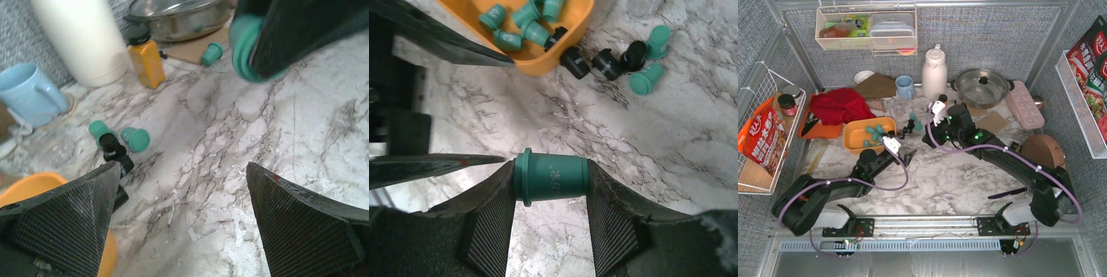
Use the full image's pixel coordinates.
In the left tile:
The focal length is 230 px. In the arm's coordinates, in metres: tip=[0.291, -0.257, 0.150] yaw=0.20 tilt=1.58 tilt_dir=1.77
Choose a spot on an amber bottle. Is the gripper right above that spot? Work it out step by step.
Amber bottle: pixel (144, 58)
Going straight down, the gripper lands at: (199, 235)
Error right in the image ~ -0.076 m
Error up in the image ~ 0.284 m
Image right, in the arm's axes = (cos(yaw), sin(yaw)) = (cos(0.20), sin(0.20)) = (0.980, 0.199)
Image up, in the arm's axes = (-sin(yaw), cos(yaw)) = (-0.199, 0.980)
Move = error right * image right + error up * image up = -0.076 * (0.980, 0.199) + 0.284 * (-0.199, 0.980) = (-0.131, 0.263) m
New position = tip + move = (0.291, -0.257) + (-0.131, 0.263) = (0.160, 0.006) m
Length of the move = sqrt((-0.131)**2 + 0.263**2) = 0.294 m
Lined up (within 0.02 m)? 0.294 >= 0.02, so no
